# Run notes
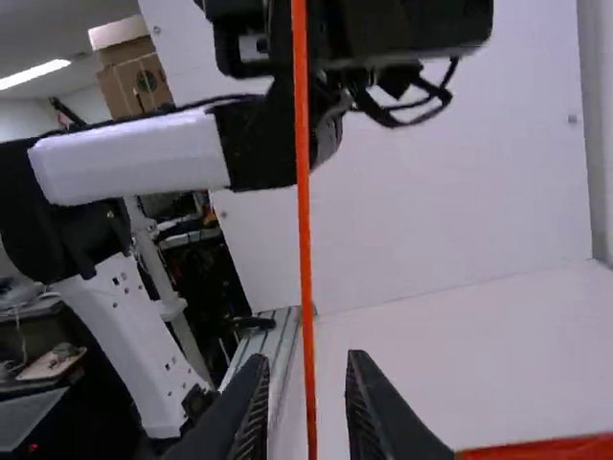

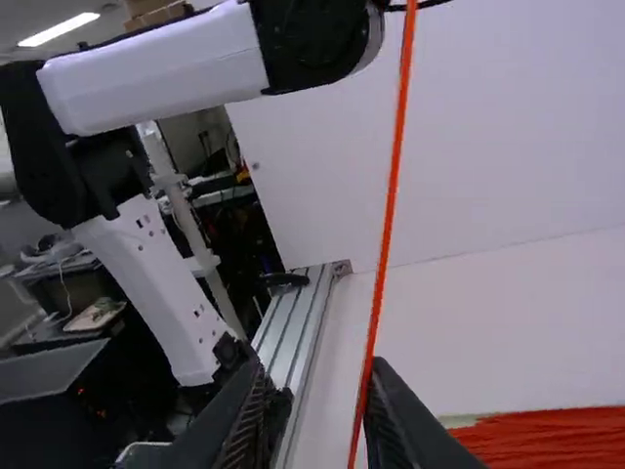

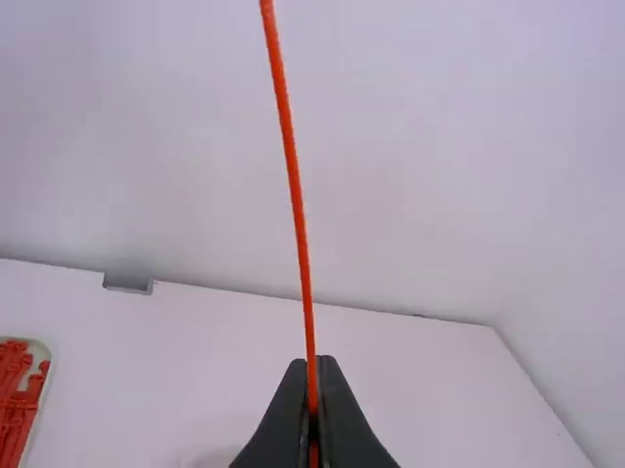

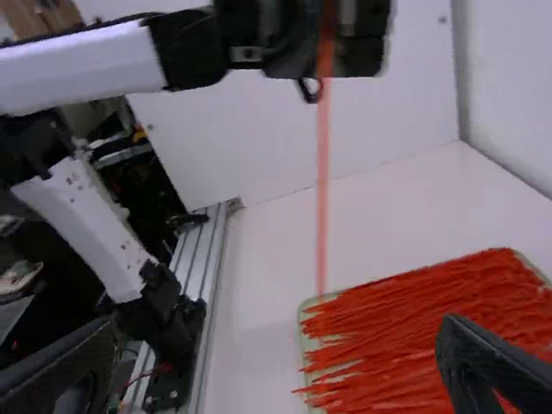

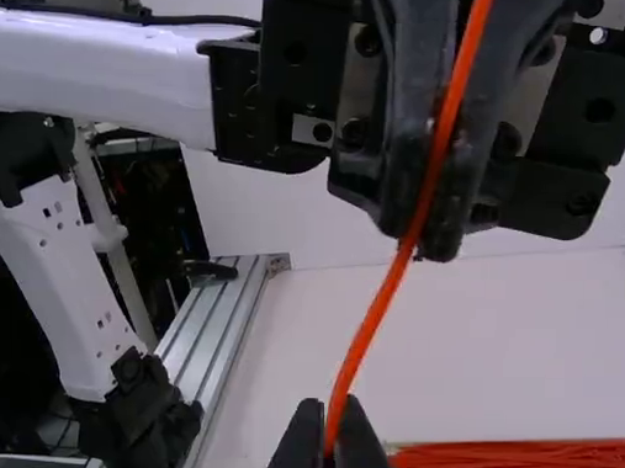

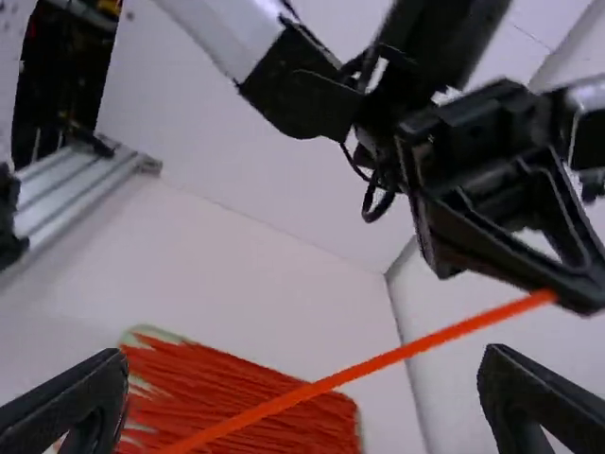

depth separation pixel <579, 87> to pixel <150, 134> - 611 millimetres
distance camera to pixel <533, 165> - 179 millimetres
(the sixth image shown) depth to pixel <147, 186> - 805 millimetres
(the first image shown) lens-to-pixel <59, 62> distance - 3860 millimetres
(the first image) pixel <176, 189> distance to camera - 269 millimetres
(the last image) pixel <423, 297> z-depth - 825 millimetres
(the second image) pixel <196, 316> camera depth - 386 millimetres
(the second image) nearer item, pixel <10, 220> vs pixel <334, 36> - pixel <334, 36>
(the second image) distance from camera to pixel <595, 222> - 743 millimetres
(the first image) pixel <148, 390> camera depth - 376 millimetres
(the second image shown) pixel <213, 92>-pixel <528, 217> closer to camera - pixel <213, 92>
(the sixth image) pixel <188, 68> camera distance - 739 millimetres
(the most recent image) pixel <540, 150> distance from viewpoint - 177 millimetres
